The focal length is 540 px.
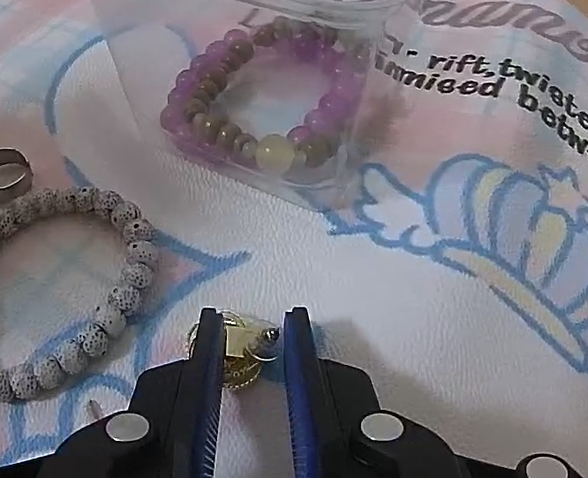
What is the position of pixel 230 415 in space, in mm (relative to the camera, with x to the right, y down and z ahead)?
(-14, 42, 123)

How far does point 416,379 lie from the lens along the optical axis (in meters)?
0.126

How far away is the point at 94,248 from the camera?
0.149 m

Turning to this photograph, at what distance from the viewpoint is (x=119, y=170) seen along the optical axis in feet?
0.541

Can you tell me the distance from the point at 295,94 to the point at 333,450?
8.3cm

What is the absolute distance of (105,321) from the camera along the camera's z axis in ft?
0.436

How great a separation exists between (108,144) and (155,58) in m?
0.045

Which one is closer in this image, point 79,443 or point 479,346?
point 79,443

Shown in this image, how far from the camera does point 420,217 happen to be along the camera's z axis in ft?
0.503

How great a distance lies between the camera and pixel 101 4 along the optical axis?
12.7 centimetres

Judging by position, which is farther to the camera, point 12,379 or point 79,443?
point 12,379

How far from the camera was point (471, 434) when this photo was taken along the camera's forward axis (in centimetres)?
12.1

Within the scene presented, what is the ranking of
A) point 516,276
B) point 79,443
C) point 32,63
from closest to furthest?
point 79,443, point 516,276, point 32,63

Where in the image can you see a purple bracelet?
(333, 93)

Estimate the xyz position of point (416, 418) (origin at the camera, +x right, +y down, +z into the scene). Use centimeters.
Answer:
(2.9, 4.2, 12.1)

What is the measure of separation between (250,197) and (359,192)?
0.108ft

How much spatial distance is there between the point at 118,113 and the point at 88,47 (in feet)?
0.150

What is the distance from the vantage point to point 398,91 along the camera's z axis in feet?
0.627
